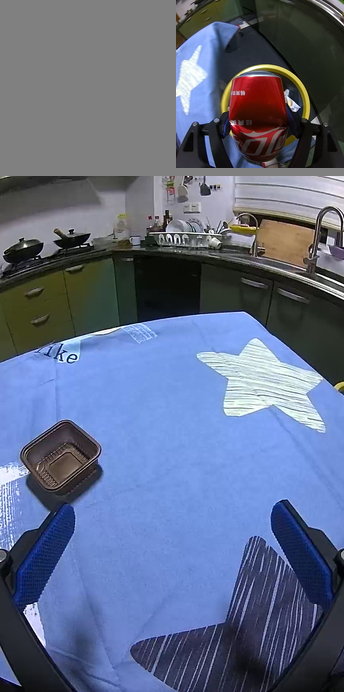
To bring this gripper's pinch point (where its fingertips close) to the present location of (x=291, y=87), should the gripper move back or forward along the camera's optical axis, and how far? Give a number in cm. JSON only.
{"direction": "forward", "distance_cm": 9.1}

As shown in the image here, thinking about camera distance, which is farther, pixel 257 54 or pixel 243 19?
pixel 243 19

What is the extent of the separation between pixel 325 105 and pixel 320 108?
10.9 centimetres

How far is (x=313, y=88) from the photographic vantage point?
60.0 cm

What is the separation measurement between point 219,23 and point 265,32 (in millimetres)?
785

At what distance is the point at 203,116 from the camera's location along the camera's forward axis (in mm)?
145

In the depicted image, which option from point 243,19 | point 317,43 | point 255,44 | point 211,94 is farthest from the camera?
point 243,19

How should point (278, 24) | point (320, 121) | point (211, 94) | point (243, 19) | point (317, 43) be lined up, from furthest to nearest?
1. point (243, 19)
2. point (320, 121)
3. point (278, 24)
4. point (317, 43)
5. point (211, 94)

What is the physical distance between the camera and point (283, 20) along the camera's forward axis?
44.9 centimetres

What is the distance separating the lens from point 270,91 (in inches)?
3.33

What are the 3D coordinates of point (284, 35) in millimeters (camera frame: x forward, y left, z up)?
(581, -215, 425)

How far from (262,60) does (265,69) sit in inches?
31.07

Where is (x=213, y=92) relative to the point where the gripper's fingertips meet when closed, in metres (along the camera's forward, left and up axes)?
(0.038, 0.112, 0.017)

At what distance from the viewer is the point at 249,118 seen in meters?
0.073

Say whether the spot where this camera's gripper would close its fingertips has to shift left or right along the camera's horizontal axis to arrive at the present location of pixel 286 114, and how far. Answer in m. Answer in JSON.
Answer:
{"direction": "right", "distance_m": 0.030}

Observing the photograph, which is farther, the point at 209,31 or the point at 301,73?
the point at 301,73

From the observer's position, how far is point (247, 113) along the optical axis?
2.94 inches

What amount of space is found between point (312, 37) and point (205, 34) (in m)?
0.541

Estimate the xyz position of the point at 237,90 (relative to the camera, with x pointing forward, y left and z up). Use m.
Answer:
(0.084, 0.025, -0.007)

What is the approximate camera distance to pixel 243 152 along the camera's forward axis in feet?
0.206

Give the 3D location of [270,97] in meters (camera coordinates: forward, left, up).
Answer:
(0.082, -0.011, -0.014)

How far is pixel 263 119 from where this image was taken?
0.073m

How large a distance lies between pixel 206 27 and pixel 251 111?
0.367m

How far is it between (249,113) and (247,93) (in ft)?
0.068

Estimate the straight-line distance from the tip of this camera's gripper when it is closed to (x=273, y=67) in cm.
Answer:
11.3

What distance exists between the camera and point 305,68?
0.583 meters

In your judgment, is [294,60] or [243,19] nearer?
[294,60]
